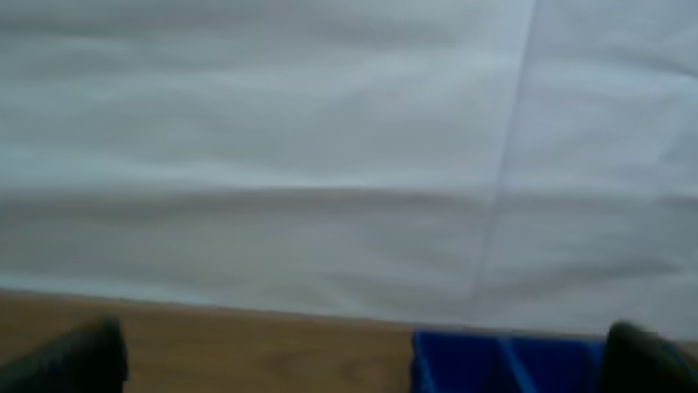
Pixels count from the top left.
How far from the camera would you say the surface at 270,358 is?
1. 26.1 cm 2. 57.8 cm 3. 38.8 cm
2
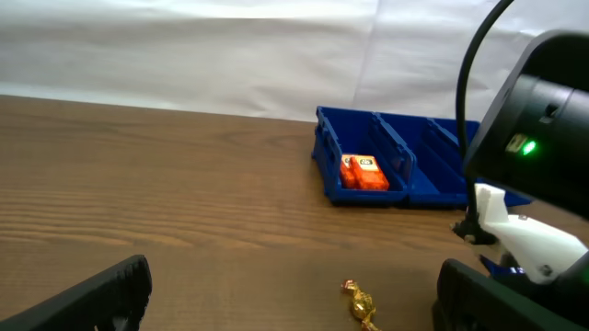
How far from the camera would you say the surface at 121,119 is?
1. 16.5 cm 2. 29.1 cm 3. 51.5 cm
3
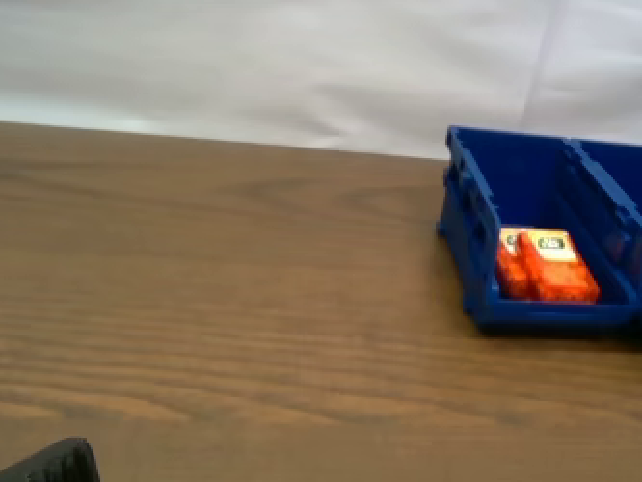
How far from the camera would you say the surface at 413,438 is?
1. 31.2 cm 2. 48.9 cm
1
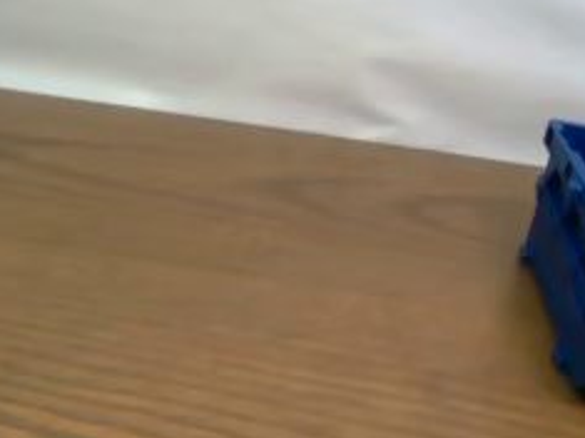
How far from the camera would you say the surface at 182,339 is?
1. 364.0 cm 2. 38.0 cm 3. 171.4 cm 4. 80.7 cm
2
